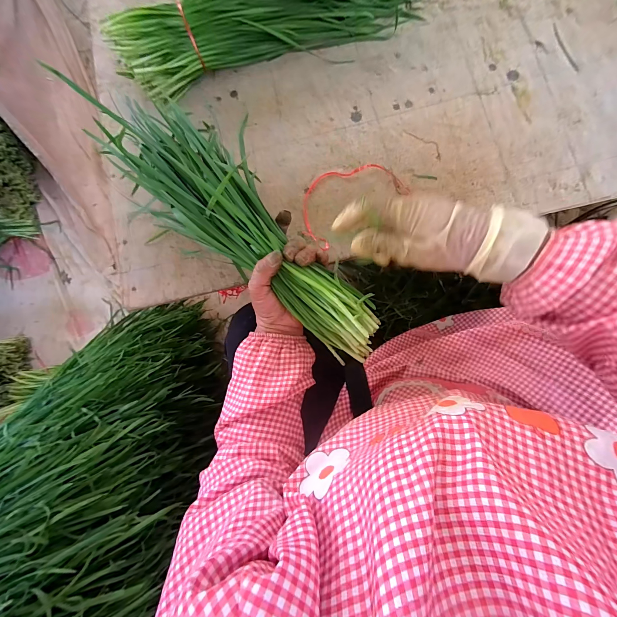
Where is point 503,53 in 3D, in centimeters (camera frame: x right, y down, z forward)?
(29.7, -38.8, 43.2)

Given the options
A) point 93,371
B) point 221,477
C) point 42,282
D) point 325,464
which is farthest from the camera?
point 42,282

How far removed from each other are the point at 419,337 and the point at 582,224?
0.311 m

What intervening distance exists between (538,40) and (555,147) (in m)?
0.177

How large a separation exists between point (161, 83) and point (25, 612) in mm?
725

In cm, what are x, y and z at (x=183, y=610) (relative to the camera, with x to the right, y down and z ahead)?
(-6.3, 15.1, 14.2)

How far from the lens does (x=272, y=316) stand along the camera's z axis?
0.331m

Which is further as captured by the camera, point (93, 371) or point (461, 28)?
point (93, 371)

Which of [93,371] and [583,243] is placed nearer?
[583,243]

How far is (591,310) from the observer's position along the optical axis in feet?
0.669

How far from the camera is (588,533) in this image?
155mm

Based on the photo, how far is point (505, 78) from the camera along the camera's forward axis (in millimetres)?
426

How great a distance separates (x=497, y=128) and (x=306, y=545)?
0.554 metres

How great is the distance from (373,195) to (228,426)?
1.223 ft

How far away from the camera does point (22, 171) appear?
34.46 inches

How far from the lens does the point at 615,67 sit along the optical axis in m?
0.408

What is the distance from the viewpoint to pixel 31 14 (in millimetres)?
880

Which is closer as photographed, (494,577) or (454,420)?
(494,577)

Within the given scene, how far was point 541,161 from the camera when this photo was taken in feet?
1.327

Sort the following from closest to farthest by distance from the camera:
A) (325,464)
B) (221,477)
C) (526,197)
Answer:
1. (325,464)
2. (221,477)
3. (526,197)

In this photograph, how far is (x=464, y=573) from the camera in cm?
15.3

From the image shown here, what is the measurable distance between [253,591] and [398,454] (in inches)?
4.31

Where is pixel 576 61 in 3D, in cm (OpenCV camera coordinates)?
(39.3, -36.2, 41.5)
